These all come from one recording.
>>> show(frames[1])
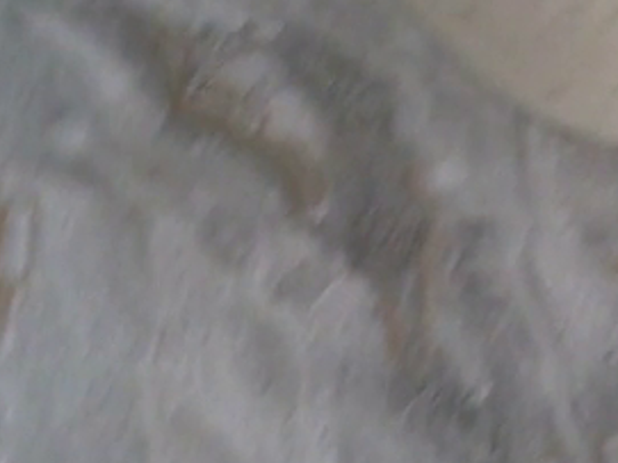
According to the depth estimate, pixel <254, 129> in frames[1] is 0.281 metres from the camera.
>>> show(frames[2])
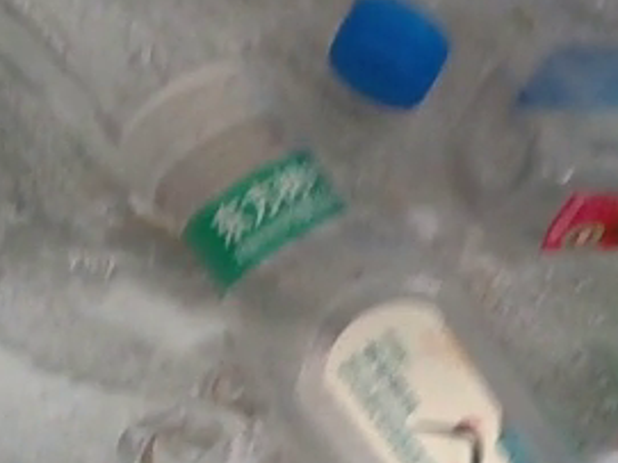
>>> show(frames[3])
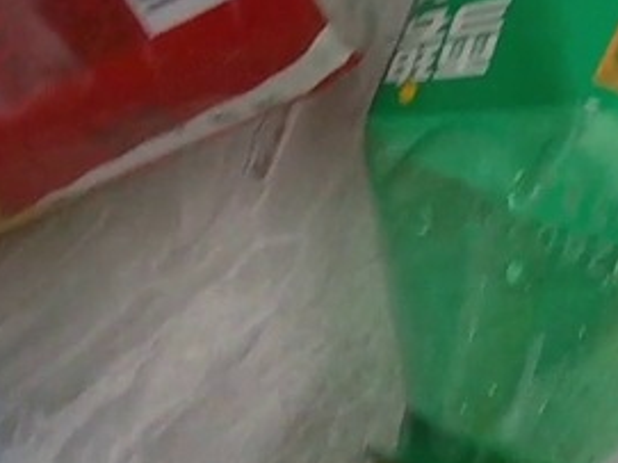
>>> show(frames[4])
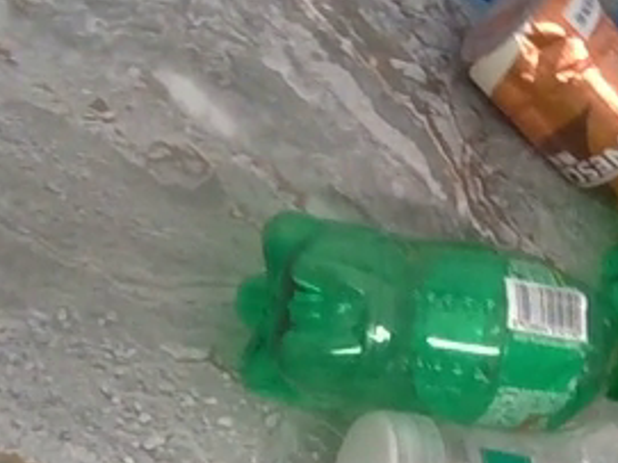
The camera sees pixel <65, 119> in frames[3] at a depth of 0.116 metres.
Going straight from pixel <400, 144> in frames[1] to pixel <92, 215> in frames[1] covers 0.098 metres.
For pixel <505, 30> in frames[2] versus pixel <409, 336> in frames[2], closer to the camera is pixel <409, 336> in frames[2].
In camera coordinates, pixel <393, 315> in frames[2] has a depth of 0.203 metres.
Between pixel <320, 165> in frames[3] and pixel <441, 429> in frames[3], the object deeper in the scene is pixel <320, 165> in frames[3].
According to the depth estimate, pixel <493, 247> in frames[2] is 0.277 metres from the camera.
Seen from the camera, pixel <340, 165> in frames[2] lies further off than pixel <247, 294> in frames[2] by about 0.058 metres.
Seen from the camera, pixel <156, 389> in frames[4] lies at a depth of 0.274 metres.
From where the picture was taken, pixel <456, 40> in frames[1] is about 0.297 metres away.
